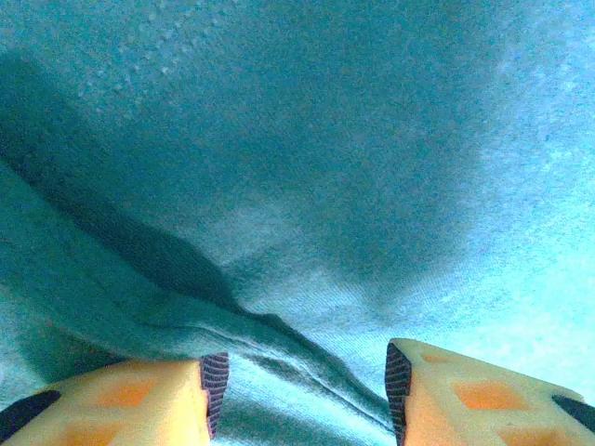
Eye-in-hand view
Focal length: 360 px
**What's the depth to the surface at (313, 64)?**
0.071 metres.

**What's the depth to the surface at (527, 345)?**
0.122 metres.

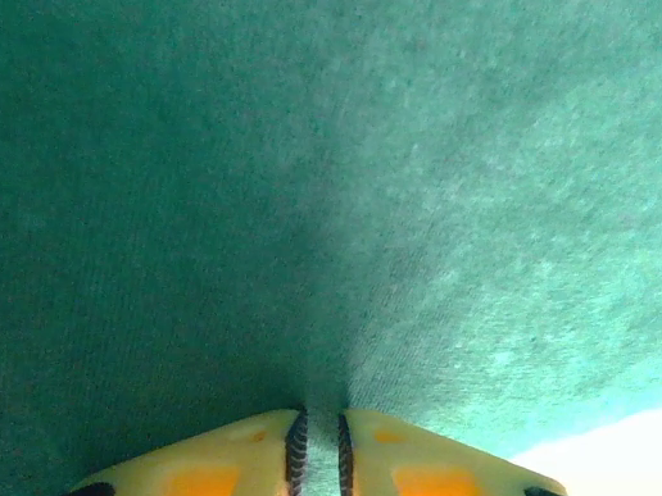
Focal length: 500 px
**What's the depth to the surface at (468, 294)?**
0.104 metres.

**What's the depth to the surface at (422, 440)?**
0.076 metres.

